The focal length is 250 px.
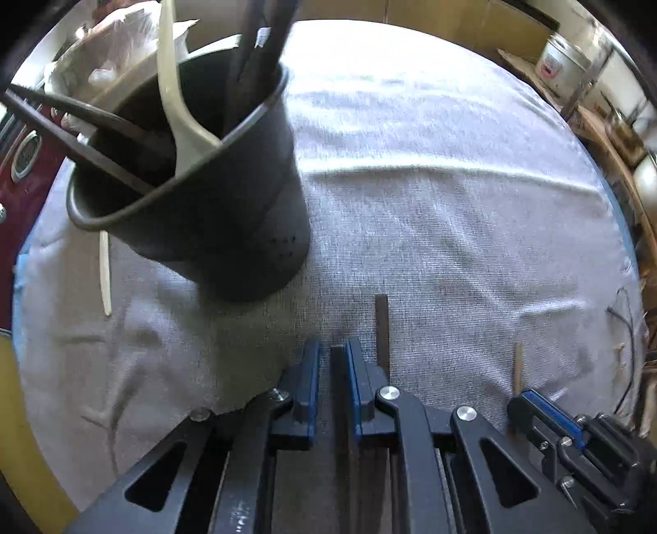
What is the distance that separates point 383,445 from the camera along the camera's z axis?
6.6 centimetres

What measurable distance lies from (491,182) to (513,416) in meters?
0.169

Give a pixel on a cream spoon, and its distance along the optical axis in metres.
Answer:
(176, 102), 0.057 metres

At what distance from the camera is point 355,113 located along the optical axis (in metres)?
0.176

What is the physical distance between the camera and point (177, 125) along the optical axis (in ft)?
0.205

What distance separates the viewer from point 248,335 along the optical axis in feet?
0.441

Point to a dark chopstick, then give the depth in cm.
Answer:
(339,369), 12.8 cm

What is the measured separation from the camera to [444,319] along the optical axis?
0.133 metres

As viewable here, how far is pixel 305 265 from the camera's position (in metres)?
0.143

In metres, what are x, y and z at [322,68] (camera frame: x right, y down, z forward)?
(-0.006, -0.230, 0.200)

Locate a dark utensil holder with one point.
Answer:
(213, 205)

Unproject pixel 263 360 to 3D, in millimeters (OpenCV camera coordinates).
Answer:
(-35, 43, 131)

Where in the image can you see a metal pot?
[562,61]

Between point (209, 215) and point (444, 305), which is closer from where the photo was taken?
point (209, 215)

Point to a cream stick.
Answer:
(105,275)

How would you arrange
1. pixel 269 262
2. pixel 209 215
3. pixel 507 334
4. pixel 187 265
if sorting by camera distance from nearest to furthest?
pixel 209 215
pixel 187 265
pixel 269 262
pixel 507 334

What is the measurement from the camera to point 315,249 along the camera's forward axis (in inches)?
5.71

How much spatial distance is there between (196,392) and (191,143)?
0.132 metres

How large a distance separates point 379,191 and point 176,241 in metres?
0.129

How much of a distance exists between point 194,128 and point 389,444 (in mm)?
120

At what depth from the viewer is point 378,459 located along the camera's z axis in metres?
0.114
